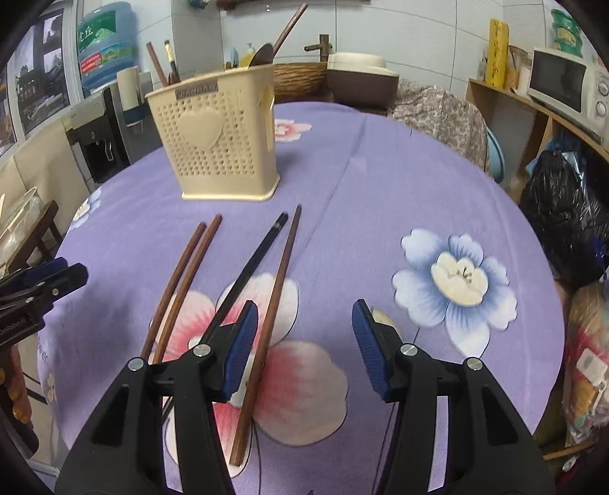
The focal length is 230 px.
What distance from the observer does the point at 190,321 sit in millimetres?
167

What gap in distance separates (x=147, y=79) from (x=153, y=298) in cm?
103.8

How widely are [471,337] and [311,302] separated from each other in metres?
0.138

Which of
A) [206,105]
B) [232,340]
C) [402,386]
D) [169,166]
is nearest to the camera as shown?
[402,386]

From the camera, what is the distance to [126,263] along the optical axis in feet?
0.687

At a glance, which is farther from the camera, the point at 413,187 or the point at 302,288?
the point at 413,187

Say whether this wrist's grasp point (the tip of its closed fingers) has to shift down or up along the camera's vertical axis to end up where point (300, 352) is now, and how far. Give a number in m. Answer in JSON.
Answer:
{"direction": "down", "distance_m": 0.038}

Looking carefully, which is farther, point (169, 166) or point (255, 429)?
point (169, 166)

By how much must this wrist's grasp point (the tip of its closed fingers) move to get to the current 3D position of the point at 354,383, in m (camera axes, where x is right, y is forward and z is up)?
(0.032, 0.005, -0.055)

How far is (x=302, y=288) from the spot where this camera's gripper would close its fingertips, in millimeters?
59

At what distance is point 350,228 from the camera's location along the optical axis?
0.774 feet

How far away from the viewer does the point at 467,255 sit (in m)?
0.204

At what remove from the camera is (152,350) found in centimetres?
14.6

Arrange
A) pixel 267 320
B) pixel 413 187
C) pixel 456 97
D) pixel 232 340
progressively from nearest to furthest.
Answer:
1. pixel 232 340
2. pixel 267 320
3. pixel 413 187
4. pixel 456 97

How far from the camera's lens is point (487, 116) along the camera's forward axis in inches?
32.38

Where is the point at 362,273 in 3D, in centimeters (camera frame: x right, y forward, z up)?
(4.9, 19.7, -2.4)

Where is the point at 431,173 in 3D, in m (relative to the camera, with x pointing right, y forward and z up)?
(0.196, 0.316, 0.112)

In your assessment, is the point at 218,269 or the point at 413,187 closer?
the point at 218,269

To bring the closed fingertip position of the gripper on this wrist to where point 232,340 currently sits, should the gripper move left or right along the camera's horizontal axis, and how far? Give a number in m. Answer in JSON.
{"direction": "left", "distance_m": 0.029}

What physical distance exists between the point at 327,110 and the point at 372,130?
0.562ft

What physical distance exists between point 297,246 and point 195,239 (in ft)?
0.356

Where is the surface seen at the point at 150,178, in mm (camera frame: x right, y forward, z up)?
(-281, 344, 123)

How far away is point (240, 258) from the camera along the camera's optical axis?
8.36 inches

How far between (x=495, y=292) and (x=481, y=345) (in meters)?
0.063

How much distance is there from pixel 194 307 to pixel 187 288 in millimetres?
22

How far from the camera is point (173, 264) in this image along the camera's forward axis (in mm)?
208

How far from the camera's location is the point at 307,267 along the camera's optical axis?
204mm
